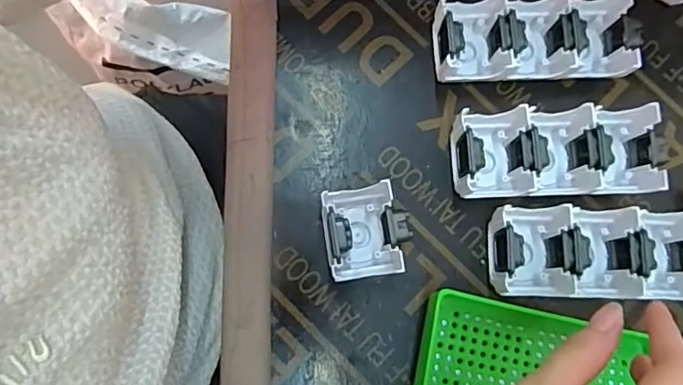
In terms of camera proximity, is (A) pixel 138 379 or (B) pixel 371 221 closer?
(A) pixel 138 379

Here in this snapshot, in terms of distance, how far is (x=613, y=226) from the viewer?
36.9 cm

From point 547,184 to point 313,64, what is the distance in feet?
0.602

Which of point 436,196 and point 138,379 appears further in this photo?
point 436,196

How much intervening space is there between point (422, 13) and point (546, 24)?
0.088 metres

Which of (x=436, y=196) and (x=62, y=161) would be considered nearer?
(x=62, y=161)

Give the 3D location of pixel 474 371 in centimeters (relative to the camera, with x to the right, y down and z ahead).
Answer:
(8.5, 11.4, 35.0)

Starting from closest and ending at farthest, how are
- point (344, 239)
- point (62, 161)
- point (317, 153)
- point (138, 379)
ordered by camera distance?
point (62, 161) → point (138, 379) → point (344, 239) → point (317, 153)

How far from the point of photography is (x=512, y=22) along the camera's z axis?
1.207 feet

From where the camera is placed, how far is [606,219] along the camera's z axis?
0.369 meters

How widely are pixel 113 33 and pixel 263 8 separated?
0.216m

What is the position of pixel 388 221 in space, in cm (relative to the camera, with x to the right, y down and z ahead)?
(3.0, 1.8, 34.7)

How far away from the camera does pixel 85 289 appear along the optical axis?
254 millimetres

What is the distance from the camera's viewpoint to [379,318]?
0.365 m

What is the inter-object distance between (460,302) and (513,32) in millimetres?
183

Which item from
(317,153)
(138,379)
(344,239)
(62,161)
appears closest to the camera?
(62,161)

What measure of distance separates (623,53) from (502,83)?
80 mm

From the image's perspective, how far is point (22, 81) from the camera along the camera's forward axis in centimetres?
22.7

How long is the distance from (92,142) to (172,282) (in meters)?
0.121

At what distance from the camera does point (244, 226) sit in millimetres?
362

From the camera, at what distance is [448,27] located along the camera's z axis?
37.0 cm

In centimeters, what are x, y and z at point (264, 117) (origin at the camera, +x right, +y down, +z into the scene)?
(-5.2, -5.0, 37.3)

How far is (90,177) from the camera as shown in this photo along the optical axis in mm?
262
